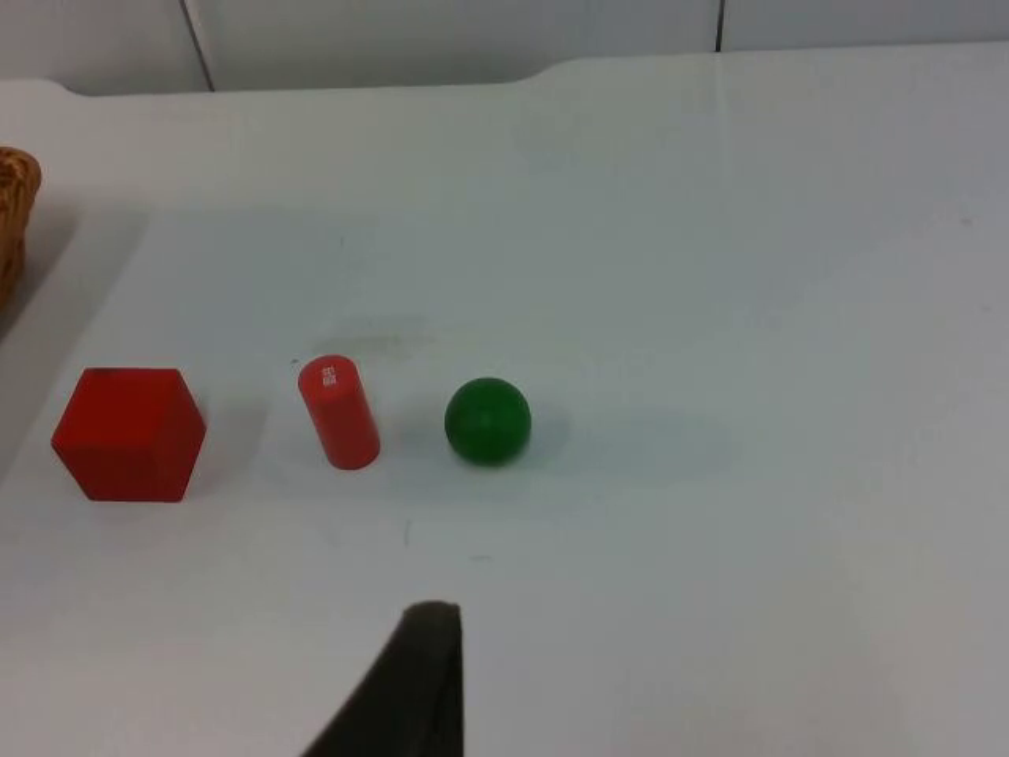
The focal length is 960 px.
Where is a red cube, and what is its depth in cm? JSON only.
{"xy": [131, 434], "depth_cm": 45.6}
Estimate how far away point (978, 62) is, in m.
0.687
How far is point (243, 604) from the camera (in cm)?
44.5
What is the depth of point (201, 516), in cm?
48.0
